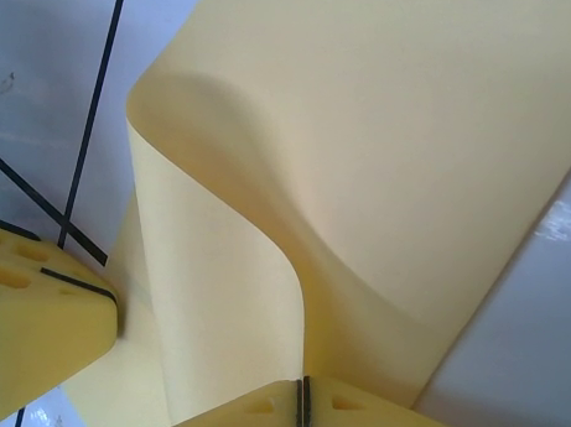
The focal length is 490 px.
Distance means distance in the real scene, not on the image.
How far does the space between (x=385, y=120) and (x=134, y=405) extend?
10.6 centimetres

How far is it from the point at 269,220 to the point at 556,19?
65 mm

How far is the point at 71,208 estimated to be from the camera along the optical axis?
161 millimetres

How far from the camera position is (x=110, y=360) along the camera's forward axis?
0.145 m

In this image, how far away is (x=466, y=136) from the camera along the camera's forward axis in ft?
0.268

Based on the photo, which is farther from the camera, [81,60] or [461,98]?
[81,60]

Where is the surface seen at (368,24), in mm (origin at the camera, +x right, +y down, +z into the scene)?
(16, -36, 94)

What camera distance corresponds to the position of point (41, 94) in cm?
17.6

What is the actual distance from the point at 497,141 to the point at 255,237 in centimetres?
5.4

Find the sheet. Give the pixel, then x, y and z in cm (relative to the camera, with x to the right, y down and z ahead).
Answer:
[432,109], at (2.6, -1.8, 8.5)

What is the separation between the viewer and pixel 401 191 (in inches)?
3.49

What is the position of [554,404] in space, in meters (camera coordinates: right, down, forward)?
(0.041, 0.029, 0.072)

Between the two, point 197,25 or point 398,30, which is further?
point 197,25

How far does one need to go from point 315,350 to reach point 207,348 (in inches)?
1.13

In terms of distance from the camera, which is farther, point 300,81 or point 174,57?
point 174,57

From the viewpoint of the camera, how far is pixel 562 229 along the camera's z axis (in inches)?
2.85

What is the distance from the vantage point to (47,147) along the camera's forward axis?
0.565ft

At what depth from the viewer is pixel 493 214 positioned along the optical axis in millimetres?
79
